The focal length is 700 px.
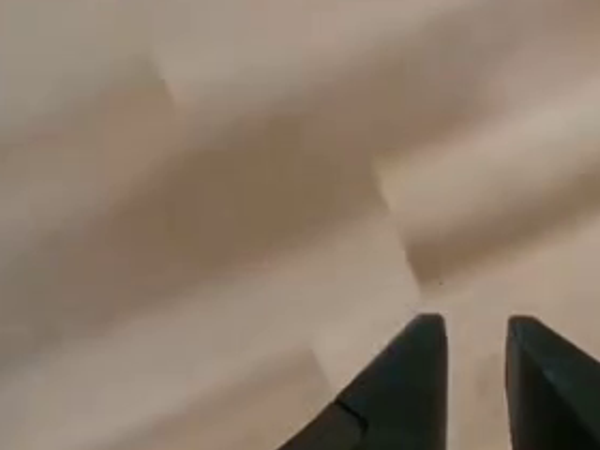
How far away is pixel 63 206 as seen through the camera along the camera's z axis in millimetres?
221

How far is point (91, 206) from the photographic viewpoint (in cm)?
22.1

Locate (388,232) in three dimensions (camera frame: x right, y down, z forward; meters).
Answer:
(0.030, 0.003, 0.227)

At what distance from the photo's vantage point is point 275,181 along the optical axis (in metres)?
0.223

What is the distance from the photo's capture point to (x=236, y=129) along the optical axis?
0.720 ft

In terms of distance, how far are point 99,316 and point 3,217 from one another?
0.132 ft

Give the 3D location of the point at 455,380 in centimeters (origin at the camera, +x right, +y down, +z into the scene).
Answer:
(5.4, 5.4, 23.7)

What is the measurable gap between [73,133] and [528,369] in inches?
6.72

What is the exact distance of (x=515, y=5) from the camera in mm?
217

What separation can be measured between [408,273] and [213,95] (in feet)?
0.276

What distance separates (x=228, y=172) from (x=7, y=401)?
0.098 meters

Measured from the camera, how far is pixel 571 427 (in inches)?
2.64

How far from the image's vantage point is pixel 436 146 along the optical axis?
0.734 feet

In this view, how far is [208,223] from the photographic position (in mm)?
224

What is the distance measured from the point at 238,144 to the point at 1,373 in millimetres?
101

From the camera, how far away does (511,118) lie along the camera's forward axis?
223 mm

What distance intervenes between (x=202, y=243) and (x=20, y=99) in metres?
0.066

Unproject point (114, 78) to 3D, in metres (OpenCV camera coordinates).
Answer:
(-0.053, -0.043, 0.215)
